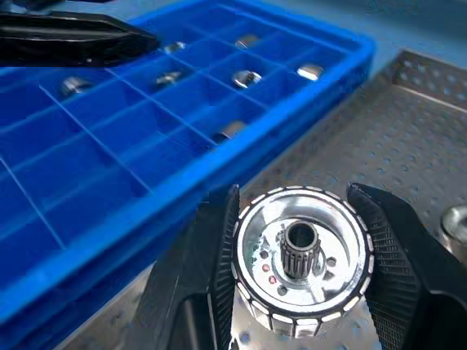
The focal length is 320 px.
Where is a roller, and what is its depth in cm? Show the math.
Location: (300, 262)
Opposite edges: (300, 337), (306, 187)
Apparent span = √((306 − 300)² + (337 − 187)²) = 150 px
Real span ≈ 3.9 cm
Depth = focal length × real span ÷ apparent span = 320 × 3.9 ÷ 150 = 8.3 cm
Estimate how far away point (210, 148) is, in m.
0.26
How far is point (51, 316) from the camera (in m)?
0.17
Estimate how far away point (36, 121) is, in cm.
28.3
